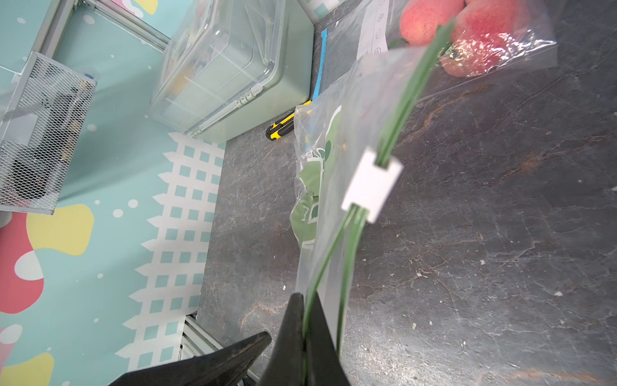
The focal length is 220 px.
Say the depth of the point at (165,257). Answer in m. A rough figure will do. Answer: Maybe 0.62 meters.
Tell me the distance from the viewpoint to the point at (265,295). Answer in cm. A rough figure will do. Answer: 43 centimeters, roughly.
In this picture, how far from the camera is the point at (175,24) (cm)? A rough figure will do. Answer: 60 centimeters, roughly.
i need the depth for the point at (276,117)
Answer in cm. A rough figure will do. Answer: I'd say 53 centimeters.
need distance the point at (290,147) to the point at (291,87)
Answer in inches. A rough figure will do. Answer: About 4 inches apart.
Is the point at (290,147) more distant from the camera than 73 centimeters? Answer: No.
